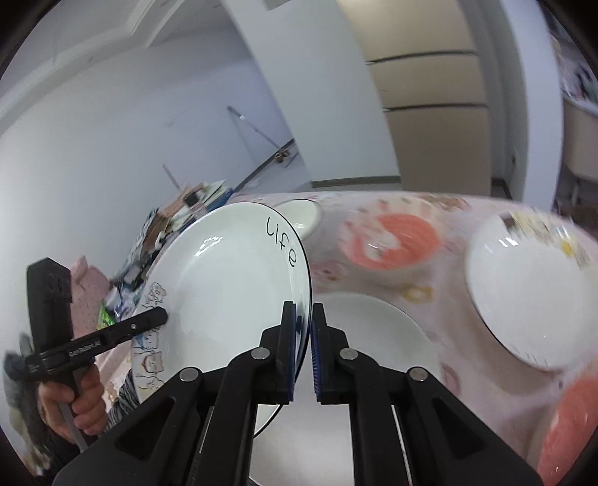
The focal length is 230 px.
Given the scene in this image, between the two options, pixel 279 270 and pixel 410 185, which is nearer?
pixel 279 270

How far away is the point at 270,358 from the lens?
0.075m

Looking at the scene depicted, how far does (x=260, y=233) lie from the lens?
7.03 inches

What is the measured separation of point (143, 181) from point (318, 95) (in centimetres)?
188.5

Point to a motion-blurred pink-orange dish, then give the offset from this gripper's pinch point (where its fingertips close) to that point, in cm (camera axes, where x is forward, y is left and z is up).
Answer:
(395, 232), offset (14.6, -12.5, 5.8)

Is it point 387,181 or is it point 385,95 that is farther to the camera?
point 387,181

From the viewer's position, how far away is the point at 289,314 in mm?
105

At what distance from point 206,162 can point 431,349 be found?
2869 mm

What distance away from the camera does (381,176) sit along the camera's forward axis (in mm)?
1718

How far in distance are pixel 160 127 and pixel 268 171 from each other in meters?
1.615

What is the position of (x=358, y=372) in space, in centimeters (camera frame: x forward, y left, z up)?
(6.7, -2.0, -4.1)

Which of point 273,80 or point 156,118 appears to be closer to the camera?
point 273,80

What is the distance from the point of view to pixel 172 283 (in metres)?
0.207

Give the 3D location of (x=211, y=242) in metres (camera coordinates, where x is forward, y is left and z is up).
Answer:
(0.206, 0.081, 0.007)

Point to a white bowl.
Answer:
(523, 299)

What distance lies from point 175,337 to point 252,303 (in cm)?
10.1

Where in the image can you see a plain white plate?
[374,337]

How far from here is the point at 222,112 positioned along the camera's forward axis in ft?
8.152

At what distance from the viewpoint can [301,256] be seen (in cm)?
13.2

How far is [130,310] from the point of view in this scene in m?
0.383
